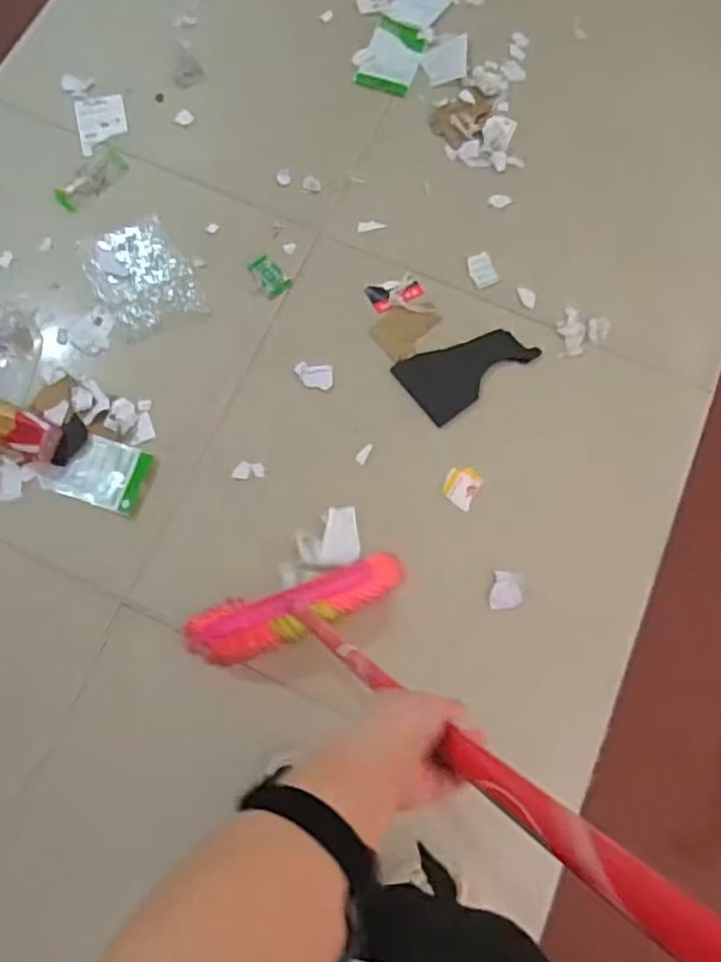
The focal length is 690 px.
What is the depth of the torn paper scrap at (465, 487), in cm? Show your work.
Edges: (472, 469), (453, 505)
Real span ≈ 7.0 cm
Apparent span = √((472 - 453)² + (505 - 469)²) = 41 px
Distance = focal length × real span / apparent span = 690 × 7.0 / 41 = 117.8 cm
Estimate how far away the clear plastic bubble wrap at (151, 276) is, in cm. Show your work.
Edges: (117, 228), (153, 329)
Real span ≈ 20.1 cm
Apparent span = √((153 - 117)² + (329 - 228)²) = 107 px
Distance = focal length × real span / apparent span = 690 × 20.1 / 107 = 129.6 cm
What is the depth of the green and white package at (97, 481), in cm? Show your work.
Edges: (40, 476), (138, 508)
Real span ≈ 17.8 cm
Apparent span = √((138 - 40)² + (508 - 476)²) = 103 px
Distance = focal length × real span / apparent span = 690 × 17.8 / 103 = 119.2 cm
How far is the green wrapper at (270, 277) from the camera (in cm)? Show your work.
Edges: (254, 260), (283, 293)
Real span ≈ 8.3 cm
Apparent span = √((283 - 254)² + (293 - 260)²) = 44 px
Distance = focal length × real span / apparent span = 690 × 8.3 / 44 = 130.2 cm
